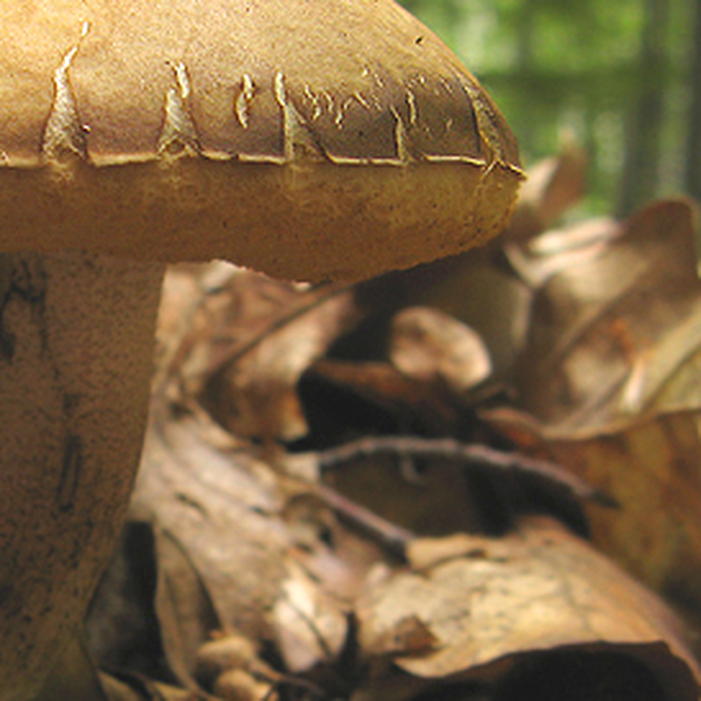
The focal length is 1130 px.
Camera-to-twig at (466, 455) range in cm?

18.0 cm

